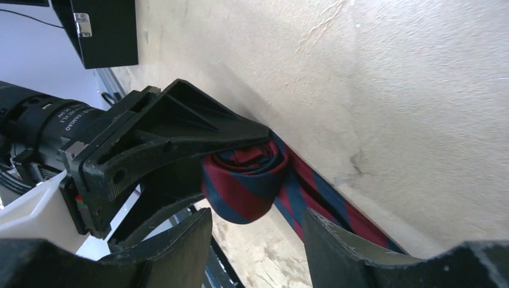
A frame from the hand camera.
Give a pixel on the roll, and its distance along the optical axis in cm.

<249, 180>, 17.2 centimeters

